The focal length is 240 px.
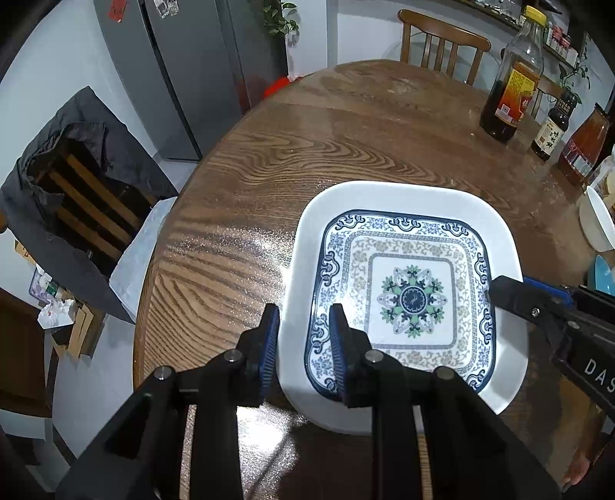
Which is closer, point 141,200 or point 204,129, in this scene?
point 141,200

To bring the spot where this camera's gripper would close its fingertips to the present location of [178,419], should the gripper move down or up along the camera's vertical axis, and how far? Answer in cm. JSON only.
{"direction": "down", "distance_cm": 2.0}

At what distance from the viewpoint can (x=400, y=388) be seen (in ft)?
0.20

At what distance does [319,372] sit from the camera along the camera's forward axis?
11.4 centimetres

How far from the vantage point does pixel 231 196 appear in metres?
0.20

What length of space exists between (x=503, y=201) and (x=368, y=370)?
248 mm

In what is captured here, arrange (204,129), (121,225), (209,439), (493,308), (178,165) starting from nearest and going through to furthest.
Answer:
(209,439) → (493,308) → (121,225) → (204,129) → (178,165)

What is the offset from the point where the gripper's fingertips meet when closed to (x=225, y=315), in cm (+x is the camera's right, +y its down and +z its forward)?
(-5.7, 0.9, 2.2)

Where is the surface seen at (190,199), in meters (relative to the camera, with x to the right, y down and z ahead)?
(-0.114, -0.051, 0.204)

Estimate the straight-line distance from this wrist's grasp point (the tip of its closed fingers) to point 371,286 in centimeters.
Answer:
4.1

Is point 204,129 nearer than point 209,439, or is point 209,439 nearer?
point 209,439

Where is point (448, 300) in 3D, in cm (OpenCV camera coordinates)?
(8.9, 3.1, 12.8)

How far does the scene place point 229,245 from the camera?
0.18m

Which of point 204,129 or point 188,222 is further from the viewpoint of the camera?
point 204,129

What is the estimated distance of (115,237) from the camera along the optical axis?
53.9cm

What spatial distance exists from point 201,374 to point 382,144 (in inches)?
10.03

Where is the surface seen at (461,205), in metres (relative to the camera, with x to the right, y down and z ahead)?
(0.114, -0.035, 0.146)

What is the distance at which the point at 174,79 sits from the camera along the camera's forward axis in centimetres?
77.5

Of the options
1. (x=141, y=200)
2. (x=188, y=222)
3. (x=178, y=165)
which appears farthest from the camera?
(x=178, y=165)

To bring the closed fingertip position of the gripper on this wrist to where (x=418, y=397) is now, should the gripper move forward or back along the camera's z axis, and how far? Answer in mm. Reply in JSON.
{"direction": "back", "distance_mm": 68}

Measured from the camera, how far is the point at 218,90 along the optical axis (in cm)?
82.1

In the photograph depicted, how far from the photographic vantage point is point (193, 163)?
133.7 centimetres

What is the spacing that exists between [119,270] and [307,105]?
0.67 meters

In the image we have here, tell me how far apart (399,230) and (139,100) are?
5.204 ft

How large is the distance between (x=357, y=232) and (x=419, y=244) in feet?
0.14

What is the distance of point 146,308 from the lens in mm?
155
